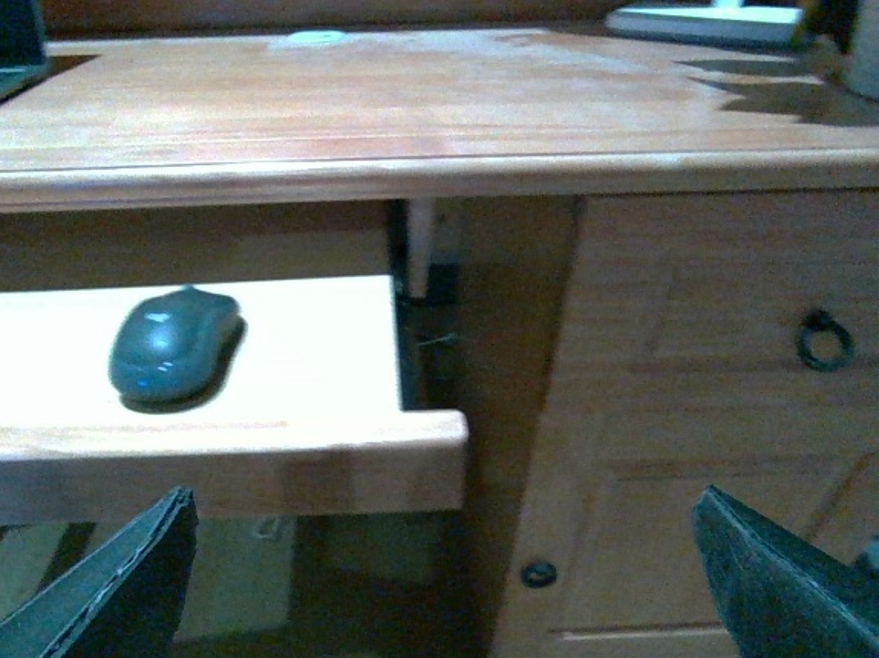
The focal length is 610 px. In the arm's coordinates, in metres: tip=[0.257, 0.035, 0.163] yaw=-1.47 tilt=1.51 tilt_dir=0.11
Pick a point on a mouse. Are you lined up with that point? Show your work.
Mouse: pixel (176, 345)
Spot straight below the gripper: (434, 652)
Gap right in the image ≈ -0.115 m
Gap up in the image ≈ 0.183 m
Image right, in the arm's axes = (cos(yaw), sin(yaw)) = (cos(-1.47), sin(-1.47)) = (0.101, -0.995)
Image up, in the arm's axes = (-sin(yaw), cos(yaw)) = (0.995, 0.101)
Move = gap right × image right + gap up × image up = -0.115 × (0.101, -0.995) + 0.183 × (0.995, 0.101) = (0.170, 0.133) m
Goal = tip + move = (0.257, 0.035) + (0.170, 0.133) = (0.427, 0.168) m
Distance to move = √(0.170² + 0.133²) = 0.216 m
Lined up (within 0.02 m)? 0.216 ≥ 0.02, so no
